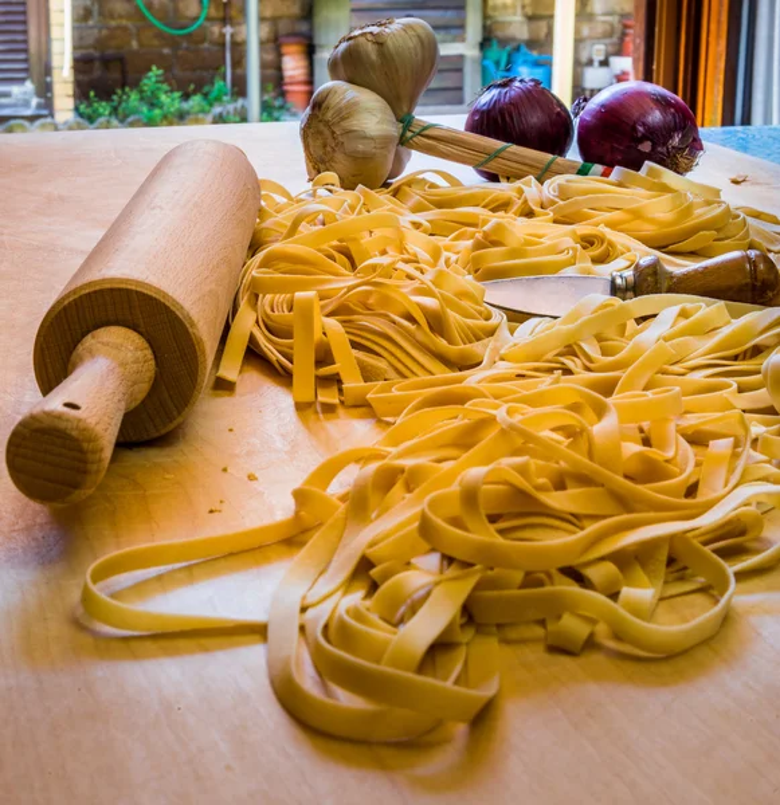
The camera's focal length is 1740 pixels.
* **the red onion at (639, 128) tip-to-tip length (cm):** 7.9
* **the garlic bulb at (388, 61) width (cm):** 6.8
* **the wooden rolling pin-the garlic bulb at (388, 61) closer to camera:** wooden rolling pin
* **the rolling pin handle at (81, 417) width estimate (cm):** 3.2
